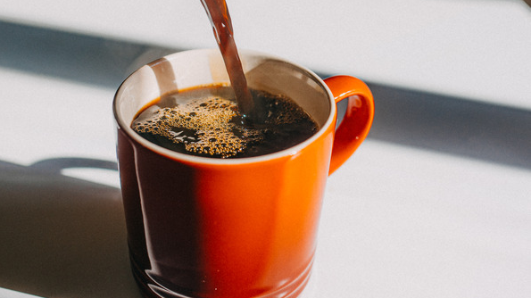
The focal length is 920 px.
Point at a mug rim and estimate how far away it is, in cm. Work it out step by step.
Position in the image: (225, 161)
Edge pixels: (114, 116), (334, 114)
Size in the image = sqrt((334 - 114)^2 + (116 - 114)^2) = 220 px
True size: about 7.9 cm
Distance from the camera = focal length * true size / size in the image = 920 * 7.9 / 220 = 33.0 cm
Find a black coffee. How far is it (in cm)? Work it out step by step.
Position in the image: (222, 123)
Edge pixels: (133, 121), (317, 127)
Size in the image = sqrt((317 - 133)^2 + (127 - 121)^2) = 184 px
True size: about 7.7 cm
Distance from the camera = focal length * true size / size in the image = 920 * 7.7 / 184 = 38.5 cm
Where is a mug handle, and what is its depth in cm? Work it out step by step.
Position in the image: (351, 118)
Edge pixels: (336, 169), (353, 77)
Size in the image = sqrt((353 - 336)^2 + (169 - 77)^2) = 94 px
True size: about 4.0 cm
Distance from the camera = focal length * true size / size in the image = 920 * 4.0 / 94 = 39.1 cm
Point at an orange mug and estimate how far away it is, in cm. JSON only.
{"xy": [231, 202], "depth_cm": 33.3}
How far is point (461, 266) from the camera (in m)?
0.401
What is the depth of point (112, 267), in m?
0.398
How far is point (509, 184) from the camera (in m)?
0.447
